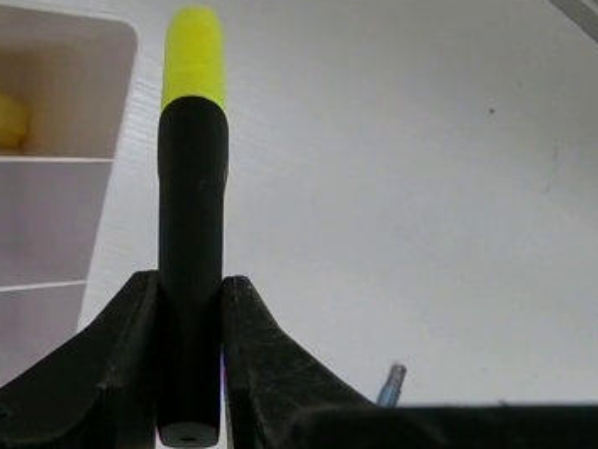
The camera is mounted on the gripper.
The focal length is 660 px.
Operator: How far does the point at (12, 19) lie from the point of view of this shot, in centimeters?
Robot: About 20.3 cm from the camera.
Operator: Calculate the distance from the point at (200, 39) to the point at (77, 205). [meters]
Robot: 0.127 m or so.
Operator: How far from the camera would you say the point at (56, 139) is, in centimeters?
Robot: It's roughly 29.3 cm from the lens.
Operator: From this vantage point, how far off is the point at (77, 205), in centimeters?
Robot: 26.6 cm or so.
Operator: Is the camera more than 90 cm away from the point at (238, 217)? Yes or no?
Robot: No
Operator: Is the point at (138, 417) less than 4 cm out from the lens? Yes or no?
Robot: No
